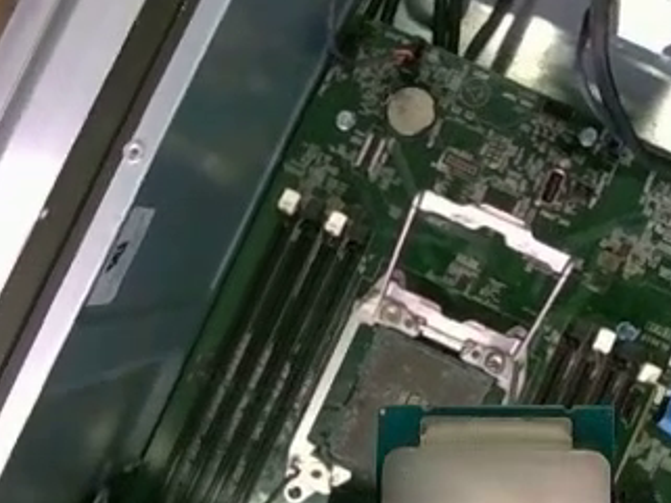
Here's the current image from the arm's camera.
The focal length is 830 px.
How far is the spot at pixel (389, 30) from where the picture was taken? Around 34.4 centimetres.
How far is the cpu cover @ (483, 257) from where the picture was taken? Around 33.6 centimetres.
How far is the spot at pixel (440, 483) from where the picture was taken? Around 15.4 centimetres.
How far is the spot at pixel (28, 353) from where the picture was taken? Around 20.5 centimetres.
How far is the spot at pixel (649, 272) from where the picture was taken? Around 32.7 centimetres.
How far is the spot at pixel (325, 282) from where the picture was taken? Around 34.4 centimetres.
